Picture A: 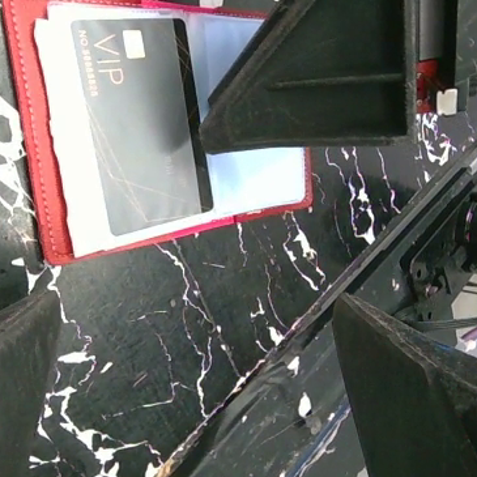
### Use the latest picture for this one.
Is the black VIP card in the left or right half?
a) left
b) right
a) left

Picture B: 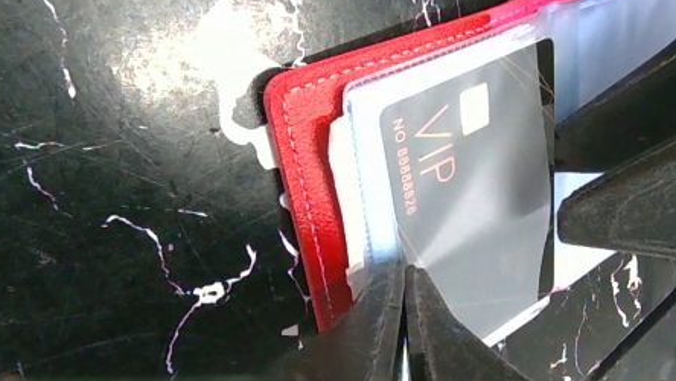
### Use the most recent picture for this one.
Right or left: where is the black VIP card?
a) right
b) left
a) right

